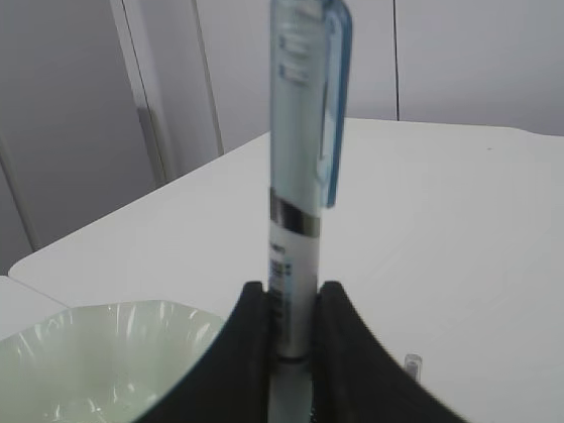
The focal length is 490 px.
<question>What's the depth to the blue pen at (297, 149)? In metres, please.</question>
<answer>0.095 m</answer>
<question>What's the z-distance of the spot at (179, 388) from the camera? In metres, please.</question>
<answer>0.077 m</answer>
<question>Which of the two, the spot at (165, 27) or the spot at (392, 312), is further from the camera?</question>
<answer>the spot at (165, 27)</answer>
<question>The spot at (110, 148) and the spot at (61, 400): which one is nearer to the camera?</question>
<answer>the spot at (61, 400)</answer>
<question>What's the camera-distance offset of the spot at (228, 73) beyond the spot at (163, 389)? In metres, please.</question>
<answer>0.713 m</answer>
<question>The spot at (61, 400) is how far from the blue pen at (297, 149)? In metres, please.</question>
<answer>0.339 m</answer>
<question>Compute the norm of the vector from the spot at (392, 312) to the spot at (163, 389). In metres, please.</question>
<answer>0.187 m</answer>
